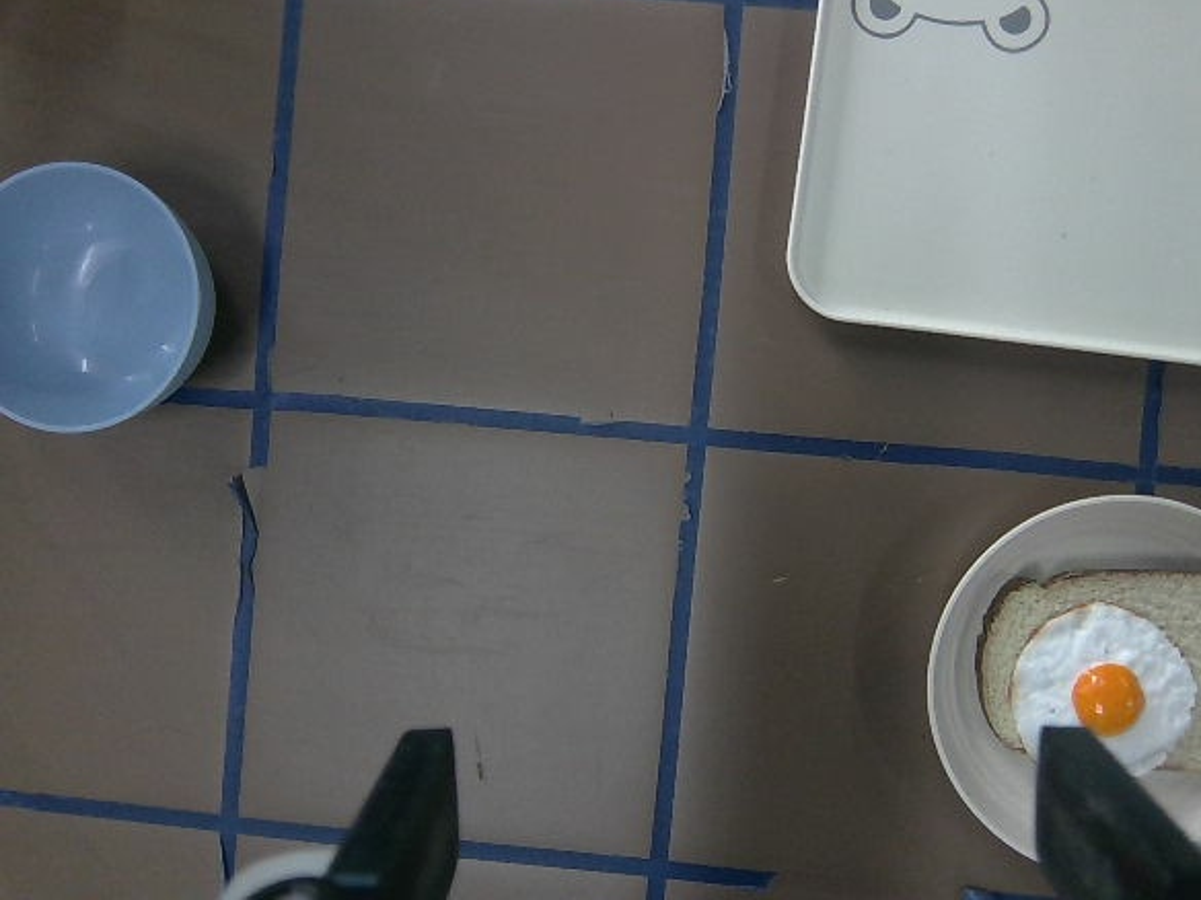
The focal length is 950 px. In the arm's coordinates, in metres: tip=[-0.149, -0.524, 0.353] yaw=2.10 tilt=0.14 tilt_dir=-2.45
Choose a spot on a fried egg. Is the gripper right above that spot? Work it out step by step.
Fried egg: pixel (1099, 668)
Spot straight below the gripper: (708, 535)
Error right in the picture ≈ 0.195 m
Error up in the picture ≈ -0.068 m
Picture right, in the arm's axes = (cos(yaw), sin(yaw)) = (cos(2.10), sin(2.10)) = (-0.505, 0.863)
Picture up, in the arm's axes = (-sin(yaw), cos(yaw)) = (-0.863, -0.505)
Move = error right * picture right + error up * picture up = 0.195 * (-0.505, 0.863) + (-0.068) * (-0.863, -0.505) = (-0.040, 0.203) m
Goal = tip + move = (-0.149, -0.524) + (-0.040, 0.203) = (-0.189, -0.321) m
Distance to move = sqrt((-0.040)^2 + 0.203^2) = 0.207 m
Lined up (within 0.02 m)? 0.207 >= 0.02, so no
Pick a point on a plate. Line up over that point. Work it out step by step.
Plate: pixel (1107, 531)
Spot straight below the gripper: (708, 535)
Error right in the picture ≈ 0.208 m
Error up in the picture ≈ 0.000 m
Picture right, in the arm's axes = (cos(yaw), sin(yaw)) = (cos(2.10), sin(2.10)) = (-0.505, 0.863)
Picture up, in the arm's axes = (-sin(yaw), cos(yaw)) = (-0.863, -0.505)
Move = error right * picture right + error up * picture up = 0.208 * (-0.505, 0.863) + 0.000 * (-0.863, -0.505) = (-0.105, 0.180) m
Goal = tip + move = (-0.149, -0.524) + (-0.105, 0.180) = (-0.254, -0.344) m
Distance to move = sqrt((-0.105)^2 + 0.180^2) = 0.208 m
Lined up already (within 0.02 m)? 0.208 >= 0.02, so no
